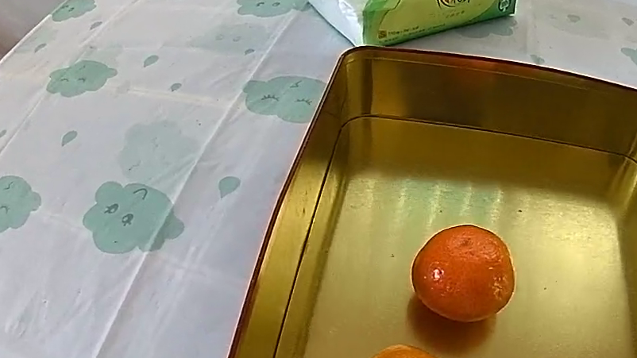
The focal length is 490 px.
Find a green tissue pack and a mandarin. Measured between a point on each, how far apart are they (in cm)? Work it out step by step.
Green tissue pack: at (380, 3), depth ≈ 28.3 cm
Mandarin: at (464, 271), depth ≈ 18.2 cm
Difference across the image ≈ 16.7 cm
Depth difference = 28.3 - 18.2 = 10.1 cm
Total distance = √(difference across the image² + depth difference²) = √(16.7² + 10.1²) = 19.5 cm
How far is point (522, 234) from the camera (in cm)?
23.0
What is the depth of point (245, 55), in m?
0.311
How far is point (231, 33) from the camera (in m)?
0.329
